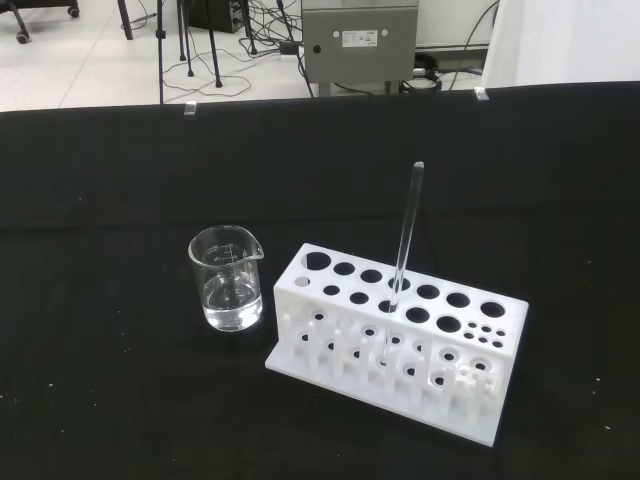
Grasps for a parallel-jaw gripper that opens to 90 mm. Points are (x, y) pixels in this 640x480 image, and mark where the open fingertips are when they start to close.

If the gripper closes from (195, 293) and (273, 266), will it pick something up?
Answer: Yes

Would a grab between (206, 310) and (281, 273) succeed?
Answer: No

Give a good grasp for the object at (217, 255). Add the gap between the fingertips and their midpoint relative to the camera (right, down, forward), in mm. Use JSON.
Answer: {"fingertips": [[184, 273], [270, 258]], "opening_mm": 90, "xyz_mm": [-99, 26, 637]}

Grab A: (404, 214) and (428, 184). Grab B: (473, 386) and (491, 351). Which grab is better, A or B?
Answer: A

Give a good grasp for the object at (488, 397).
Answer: [[400, 218], [430, 156]]

